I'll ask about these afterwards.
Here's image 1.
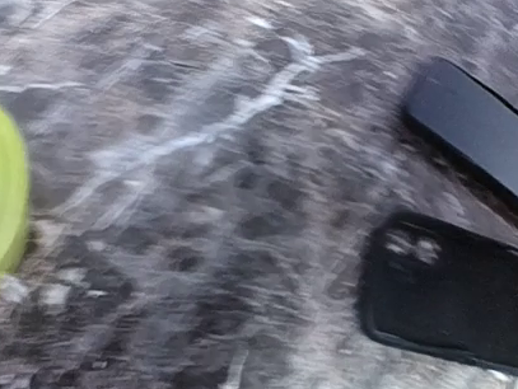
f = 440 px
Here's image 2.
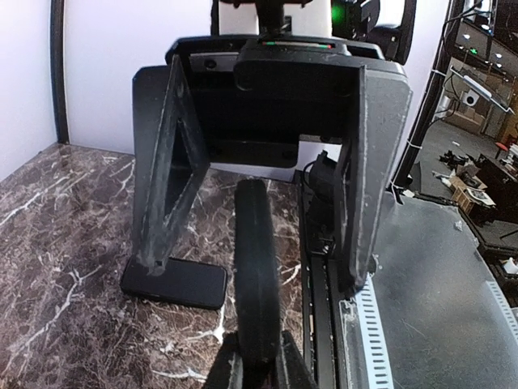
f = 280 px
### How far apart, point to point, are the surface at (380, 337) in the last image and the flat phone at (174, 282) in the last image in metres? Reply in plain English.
Roughly 0.309 metres.

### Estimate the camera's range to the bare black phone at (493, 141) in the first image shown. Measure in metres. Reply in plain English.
I'd say 0.265 metres.

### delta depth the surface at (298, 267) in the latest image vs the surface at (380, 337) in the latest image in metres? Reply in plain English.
Around 0.108 metres deeper.

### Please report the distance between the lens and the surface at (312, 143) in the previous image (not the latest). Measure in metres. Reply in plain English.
The depth is 0.258 metres.

